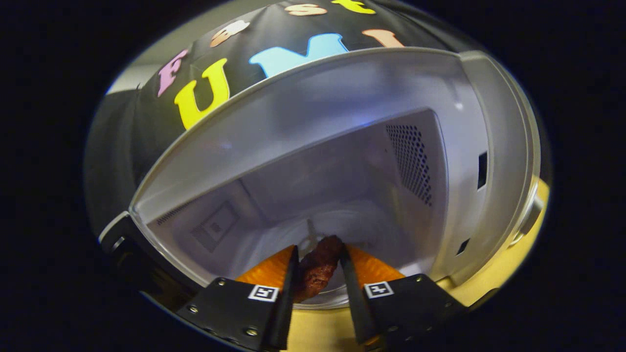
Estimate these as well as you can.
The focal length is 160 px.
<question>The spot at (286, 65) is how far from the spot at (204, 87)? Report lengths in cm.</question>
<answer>34.1 cm</answer>
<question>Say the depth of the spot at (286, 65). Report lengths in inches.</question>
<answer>14.3 in</answer>
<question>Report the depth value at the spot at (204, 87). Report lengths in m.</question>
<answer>0.391 m</answer>
